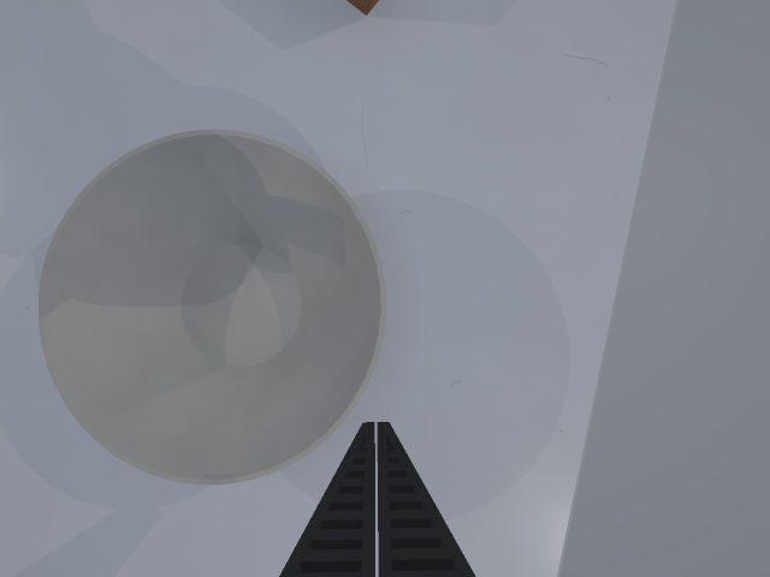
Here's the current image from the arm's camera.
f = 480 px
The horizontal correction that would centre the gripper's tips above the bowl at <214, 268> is 8.3 centimeters.
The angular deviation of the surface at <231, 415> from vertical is 50 degrees.
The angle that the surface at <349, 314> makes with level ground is 42 degrees.
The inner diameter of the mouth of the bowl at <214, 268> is 14.2 centimeters.
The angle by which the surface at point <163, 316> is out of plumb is 52 degrees.
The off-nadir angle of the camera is 4 degrees.
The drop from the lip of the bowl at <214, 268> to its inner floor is 3.7 centimeters.
